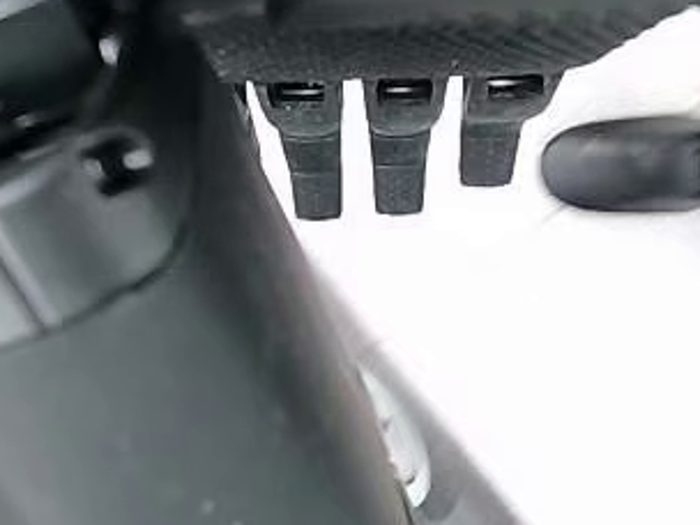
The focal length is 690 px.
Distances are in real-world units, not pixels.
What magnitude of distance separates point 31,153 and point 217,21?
0.026 m

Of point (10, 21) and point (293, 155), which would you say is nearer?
point (10, 21)

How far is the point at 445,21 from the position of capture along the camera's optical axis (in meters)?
0.074

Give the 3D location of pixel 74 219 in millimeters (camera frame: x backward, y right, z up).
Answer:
(-54, -22, 3)

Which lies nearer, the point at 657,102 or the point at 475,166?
the point at 475,166

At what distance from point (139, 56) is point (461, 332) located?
1.640ft

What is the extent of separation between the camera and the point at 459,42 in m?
0.086

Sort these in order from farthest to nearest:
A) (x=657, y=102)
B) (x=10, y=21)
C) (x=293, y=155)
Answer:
(x=657, y=102)
(x=293, y=155)
(x=10, y=21)

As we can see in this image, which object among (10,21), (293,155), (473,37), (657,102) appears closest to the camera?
(10,21)

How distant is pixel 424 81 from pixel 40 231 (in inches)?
3.58

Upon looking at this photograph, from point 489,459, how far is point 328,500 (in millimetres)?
497

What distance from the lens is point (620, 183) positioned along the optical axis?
0.493 meters

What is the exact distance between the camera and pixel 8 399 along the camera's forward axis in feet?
0.192

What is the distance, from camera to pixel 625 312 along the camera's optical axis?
517 millimetres

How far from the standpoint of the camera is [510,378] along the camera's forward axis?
0.539 metres

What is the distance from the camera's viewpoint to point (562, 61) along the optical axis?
92mm

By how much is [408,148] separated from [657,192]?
37.2 cm

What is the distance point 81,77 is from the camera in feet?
0.201

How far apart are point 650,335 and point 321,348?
49.1cm

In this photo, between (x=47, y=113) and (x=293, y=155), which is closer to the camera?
(x=47, y=113)

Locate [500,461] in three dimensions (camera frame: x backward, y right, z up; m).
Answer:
(-0.546, 0.116, -0.157)

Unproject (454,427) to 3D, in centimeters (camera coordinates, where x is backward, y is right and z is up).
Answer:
(-55.1, 8.1, -13.2)

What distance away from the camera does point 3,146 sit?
0.200ft
